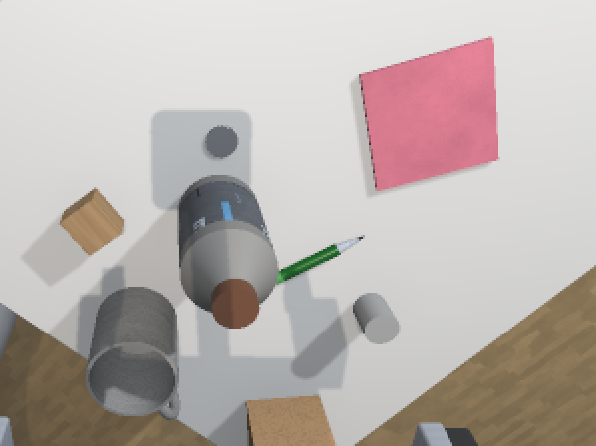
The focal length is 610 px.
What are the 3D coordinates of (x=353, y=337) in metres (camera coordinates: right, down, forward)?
(0.050, 0.109, 0.598)

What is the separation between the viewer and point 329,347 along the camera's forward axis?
0.598 metres

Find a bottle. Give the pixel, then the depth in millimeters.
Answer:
[226, 249], 402 millimeters

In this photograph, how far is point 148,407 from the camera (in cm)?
49.2

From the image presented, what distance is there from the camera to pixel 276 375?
1.972 ft

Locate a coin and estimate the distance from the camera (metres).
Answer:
[222, 142], 0.490 metres

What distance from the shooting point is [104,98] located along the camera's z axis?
45.8cm

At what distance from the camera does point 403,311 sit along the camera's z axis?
59.5 cm

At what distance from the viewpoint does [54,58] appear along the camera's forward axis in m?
0.438

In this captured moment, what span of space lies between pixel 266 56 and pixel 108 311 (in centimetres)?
24.5

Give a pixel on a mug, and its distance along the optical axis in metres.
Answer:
[134,369], 0.537 metres

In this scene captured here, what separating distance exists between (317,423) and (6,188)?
35.5 cm

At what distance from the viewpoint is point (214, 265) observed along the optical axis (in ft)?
1.304

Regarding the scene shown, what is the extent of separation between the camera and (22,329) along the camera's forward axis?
1228 millimetres

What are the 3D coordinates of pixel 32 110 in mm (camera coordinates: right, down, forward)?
(-205, -89, 450)

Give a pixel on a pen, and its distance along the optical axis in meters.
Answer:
(315, 259), 0.542 meters

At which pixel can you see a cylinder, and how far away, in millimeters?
(375,319), 546 millimeters

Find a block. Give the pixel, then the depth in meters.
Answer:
(92, 222), 0.470 meters
